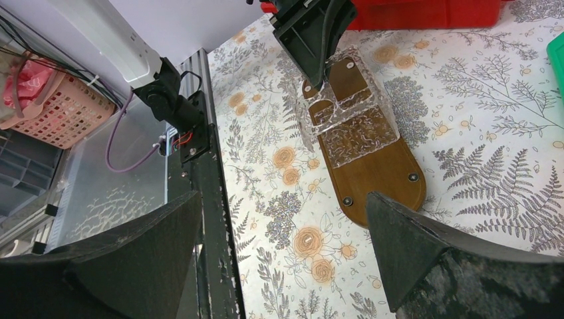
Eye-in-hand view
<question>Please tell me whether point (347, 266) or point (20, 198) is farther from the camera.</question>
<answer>point (20, 198)</answer>
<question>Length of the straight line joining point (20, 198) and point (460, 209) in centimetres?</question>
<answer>113.1 centimeters</answer>
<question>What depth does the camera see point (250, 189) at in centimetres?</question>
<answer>46.2 centimeters</answer>
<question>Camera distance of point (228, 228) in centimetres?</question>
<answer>44.4 centimeters</answer>
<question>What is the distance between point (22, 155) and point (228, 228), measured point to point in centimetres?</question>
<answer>79.9 centimeters</answer>
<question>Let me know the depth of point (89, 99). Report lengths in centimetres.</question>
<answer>82.1 centimeters</answer>
